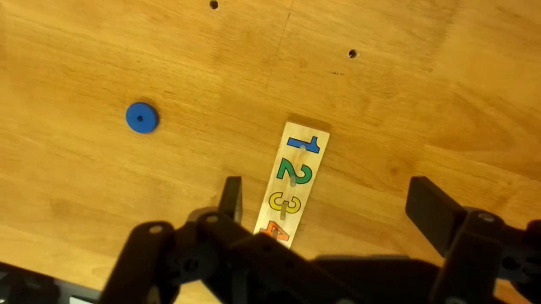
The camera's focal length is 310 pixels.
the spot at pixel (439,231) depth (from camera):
13.3 cm
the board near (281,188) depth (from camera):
40.9 cm
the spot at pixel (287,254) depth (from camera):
8.8 cm
